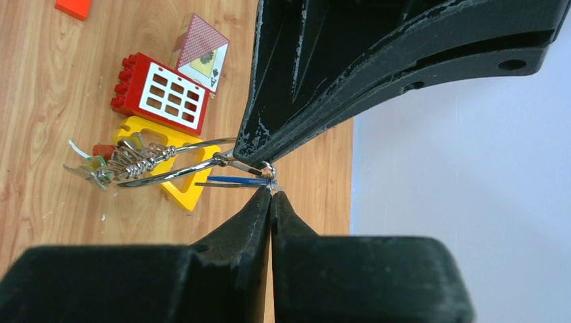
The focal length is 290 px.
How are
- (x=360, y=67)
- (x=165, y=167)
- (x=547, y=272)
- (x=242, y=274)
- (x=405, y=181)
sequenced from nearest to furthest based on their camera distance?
(x=242, y=274)
(x=360, y=67)
(x=165, y=167)
(x=547, y=272)
(x=405, y=181)

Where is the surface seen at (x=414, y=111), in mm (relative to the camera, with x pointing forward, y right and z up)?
(680, 312, 115)

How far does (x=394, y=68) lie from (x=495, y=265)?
24.46 inches

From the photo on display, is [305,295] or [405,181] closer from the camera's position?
[305,295]

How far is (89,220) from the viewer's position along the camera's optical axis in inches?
11.68

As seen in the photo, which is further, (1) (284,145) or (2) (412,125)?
(2) (412,125)

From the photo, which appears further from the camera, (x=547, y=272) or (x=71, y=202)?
(x=547, y=272)

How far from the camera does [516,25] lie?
8.1cm

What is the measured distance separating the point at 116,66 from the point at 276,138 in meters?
0.285

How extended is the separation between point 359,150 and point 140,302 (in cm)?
75.6

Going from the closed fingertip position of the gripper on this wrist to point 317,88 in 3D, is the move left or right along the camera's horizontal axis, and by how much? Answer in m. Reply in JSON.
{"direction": "right", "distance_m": 0.020}

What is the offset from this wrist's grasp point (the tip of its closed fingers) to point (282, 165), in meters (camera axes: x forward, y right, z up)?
(0.385, 0.006, 0.008)

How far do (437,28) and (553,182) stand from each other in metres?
0.614

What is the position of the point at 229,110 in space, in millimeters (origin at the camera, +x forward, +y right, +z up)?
(441, -81, 76)

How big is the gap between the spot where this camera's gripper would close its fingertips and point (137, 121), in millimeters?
240

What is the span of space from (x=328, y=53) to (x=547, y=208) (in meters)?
0.616

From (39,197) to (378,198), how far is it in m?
0.640

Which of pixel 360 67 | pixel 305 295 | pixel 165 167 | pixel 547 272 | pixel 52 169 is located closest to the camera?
pixel 305 295

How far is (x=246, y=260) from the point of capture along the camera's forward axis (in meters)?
0.069

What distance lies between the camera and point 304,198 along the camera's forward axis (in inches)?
23.13

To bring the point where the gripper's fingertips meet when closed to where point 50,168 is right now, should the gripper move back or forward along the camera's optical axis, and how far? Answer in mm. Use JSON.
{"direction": "forward", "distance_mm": 124}

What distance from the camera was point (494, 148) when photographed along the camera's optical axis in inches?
22.49

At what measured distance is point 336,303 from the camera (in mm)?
30

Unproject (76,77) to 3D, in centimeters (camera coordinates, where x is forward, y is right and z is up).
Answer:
(29.0, -20.9, 8.4)

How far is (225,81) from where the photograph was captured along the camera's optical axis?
43.8 cm

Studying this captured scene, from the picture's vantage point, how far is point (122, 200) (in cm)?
32.1

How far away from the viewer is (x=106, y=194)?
31.0cm
